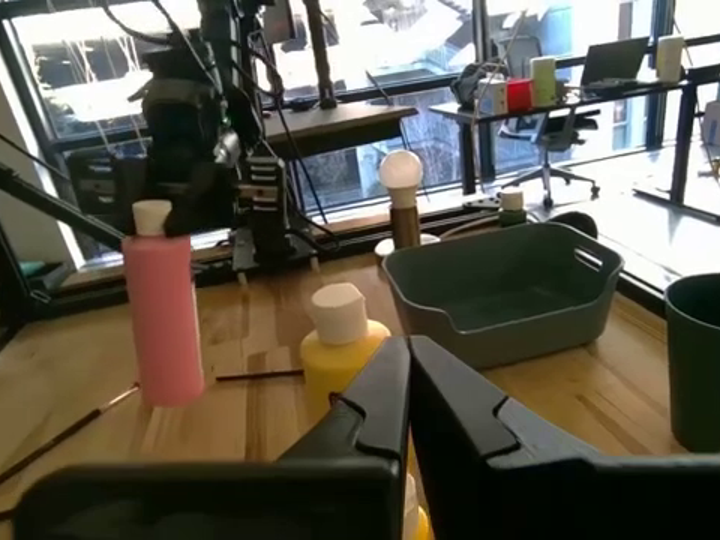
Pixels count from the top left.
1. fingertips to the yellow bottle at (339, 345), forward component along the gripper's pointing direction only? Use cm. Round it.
about 12 centimetres
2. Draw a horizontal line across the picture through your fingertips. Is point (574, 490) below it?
yes
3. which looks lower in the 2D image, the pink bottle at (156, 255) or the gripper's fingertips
the gripper's fingertips
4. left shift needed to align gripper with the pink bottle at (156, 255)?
yes
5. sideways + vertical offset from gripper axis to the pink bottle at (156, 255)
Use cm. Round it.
17 centimetres left; 6 centimetres down
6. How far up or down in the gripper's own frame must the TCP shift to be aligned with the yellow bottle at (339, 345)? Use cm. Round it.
7 centimetres down
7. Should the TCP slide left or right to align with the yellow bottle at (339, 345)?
left
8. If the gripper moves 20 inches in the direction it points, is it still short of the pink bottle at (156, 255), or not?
no
